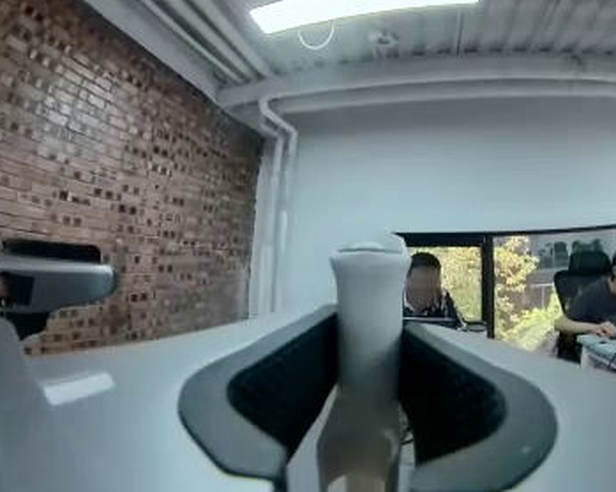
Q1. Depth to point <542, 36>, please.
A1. Around 1.10 m.

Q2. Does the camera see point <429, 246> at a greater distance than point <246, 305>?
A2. nope

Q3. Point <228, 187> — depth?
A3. About 2.30 m.

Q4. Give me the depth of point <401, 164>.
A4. 2.11 m.

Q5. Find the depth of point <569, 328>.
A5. Close to 0.98 m.

